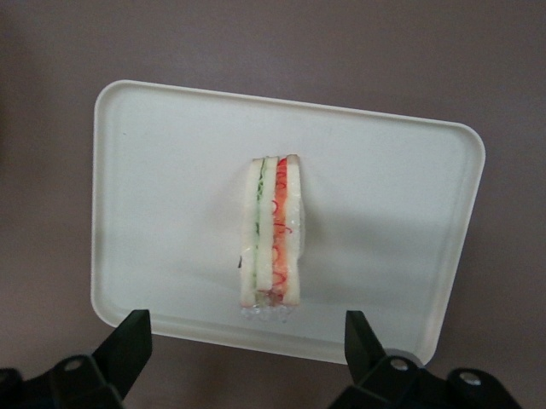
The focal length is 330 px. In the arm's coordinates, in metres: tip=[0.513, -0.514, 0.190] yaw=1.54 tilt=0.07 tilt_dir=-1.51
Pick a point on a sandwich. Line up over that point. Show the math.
Sandwich: pixel (275, 231)
Spot straight below the gripper: (270, 245)
Offset right in the picture ~ 0.003 m
Offset up in the picture ~ 0.010 m
Picture right, in the arm's axes = (cos(yaw), sin(yaw)) = (cos(1.54), sin(1.54)) = (0.031, 1.000)
Picture up, in the arm's axes = (-sin(yaw), cos(yaw)) = (-1.000, 0.031)
Move = offset right * picture right + offset up * picture up = 0.003 * (0.031, 1.000) + 0.010 * (-1.000, 0.031) = (-0.010, 0.003) m
Target = tip + move = (0.513, -0.514) + (-0.010, 0.003) = (0.503, -0.511) m
Distance to move = sqrt((-0.010)**2 + 0.003**2) = 0.010 m
Already lined up (within 0.02 m)? 0.010 < 0.02, so yes
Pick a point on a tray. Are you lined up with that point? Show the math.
Tray: pixel (171, 163)
Spot straight below the gripper: (270, 245)
Offset right in the picture ~ -0.105 m
Offset up in the picture ~ 0.069 m
Picture right, in the arm's axes = (cos(yaw), sin(yaw)) = (cos(1.54), sin(1.54)) = (0.031, 1.000)
Picture up, in the arm's axes = (-sin(yaw), cos(yaw)) = (-1.000, 0.031)
Move = offset right * picture right + offset up * picture up = -0.105 * (0.031, 1.000) + 0.069 * (-1.000, 0.031) = (-0.072, -0.103) m
Target = tip + move = (0.513, -0.514) + (-0.072, -0.103) = (0.441, -0.617) m
Distance to move = sqrt((-0.072)**2 + (-0.103)**2) = 0.126 m
Lined up (within 0.02 m)? 0.126 >= 0.02, so no
